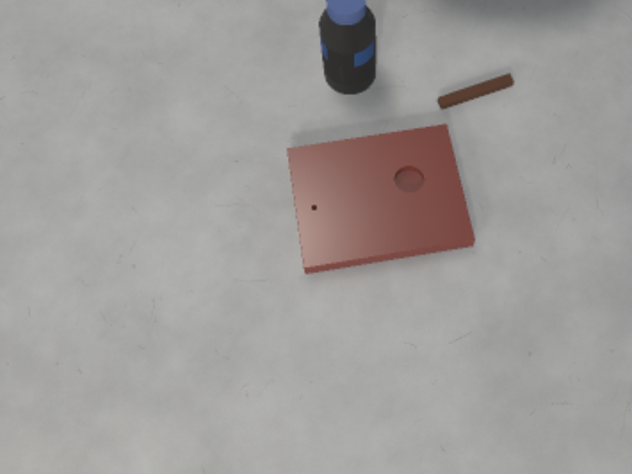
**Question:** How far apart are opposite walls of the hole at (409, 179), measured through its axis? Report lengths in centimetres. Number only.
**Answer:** 2.3

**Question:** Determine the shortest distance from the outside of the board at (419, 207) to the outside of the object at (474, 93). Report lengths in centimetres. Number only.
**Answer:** 2.1

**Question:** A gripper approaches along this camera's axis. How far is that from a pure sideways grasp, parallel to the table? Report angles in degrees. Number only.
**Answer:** 68

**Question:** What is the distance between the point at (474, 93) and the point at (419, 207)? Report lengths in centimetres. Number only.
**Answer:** 11.8

